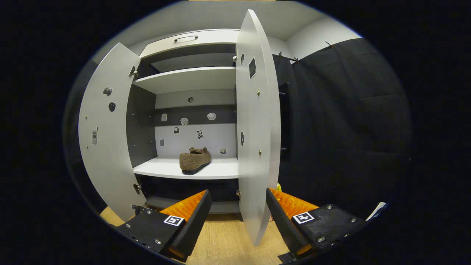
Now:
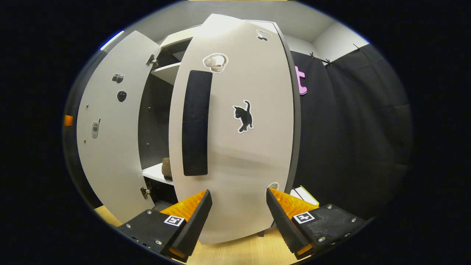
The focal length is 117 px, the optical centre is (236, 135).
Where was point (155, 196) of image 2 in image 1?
[147, 192]
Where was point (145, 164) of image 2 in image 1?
[134, 163]
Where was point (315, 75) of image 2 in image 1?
[281, 73]
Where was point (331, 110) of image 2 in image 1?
[296, 105]
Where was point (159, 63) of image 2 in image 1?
[139, 74]
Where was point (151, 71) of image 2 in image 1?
[133, 82]
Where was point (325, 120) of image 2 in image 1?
[290, 114]
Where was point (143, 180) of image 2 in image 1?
[134, 177]
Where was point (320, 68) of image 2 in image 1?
[287, 66]
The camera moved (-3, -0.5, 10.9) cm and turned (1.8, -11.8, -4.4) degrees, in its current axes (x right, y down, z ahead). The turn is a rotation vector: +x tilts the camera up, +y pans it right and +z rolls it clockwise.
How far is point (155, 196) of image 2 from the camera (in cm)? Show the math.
Match in image 1: (147, 192)
Lens distortion: too large to triangulate
Depth: about 36.8 cm
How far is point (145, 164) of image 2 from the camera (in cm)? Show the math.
Match in image 1: (134, 163)
Lens distortion: too large to triangulate
Depth: about 35.9 cm
